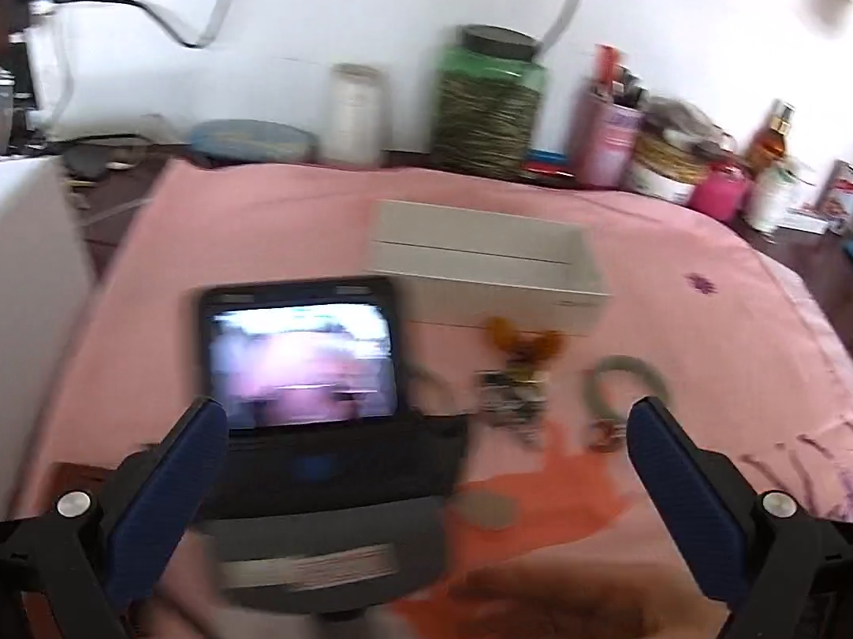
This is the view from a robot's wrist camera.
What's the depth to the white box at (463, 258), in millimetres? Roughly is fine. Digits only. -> 435
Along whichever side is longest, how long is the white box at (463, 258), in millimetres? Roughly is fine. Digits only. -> 199
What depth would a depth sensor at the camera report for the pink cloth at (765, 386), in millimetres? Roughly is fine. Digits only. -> 352
